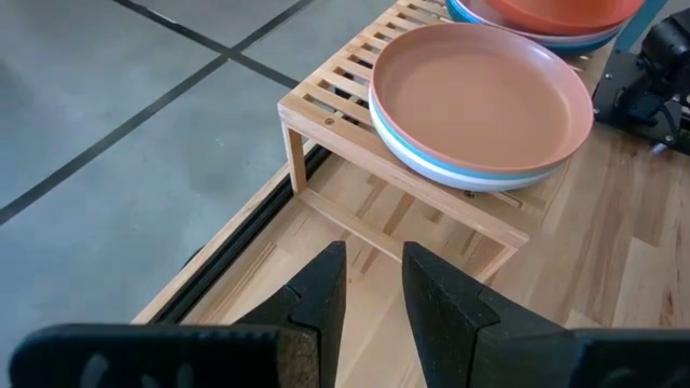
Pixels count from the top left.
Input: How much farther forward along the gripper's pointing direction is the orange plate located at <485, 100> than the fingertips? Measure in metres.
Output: Approx. 0.232 m.
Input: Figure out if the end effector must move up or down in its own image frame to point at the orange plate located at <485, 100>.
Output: Up.
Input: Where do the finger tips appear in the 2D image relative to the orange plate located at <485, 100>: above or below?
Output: Below.
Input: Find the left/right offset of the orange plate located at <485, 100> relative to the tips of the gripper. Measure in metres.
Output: 0.115 m to the right.
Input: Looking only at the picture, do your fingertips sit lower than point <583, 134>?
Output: Yes.
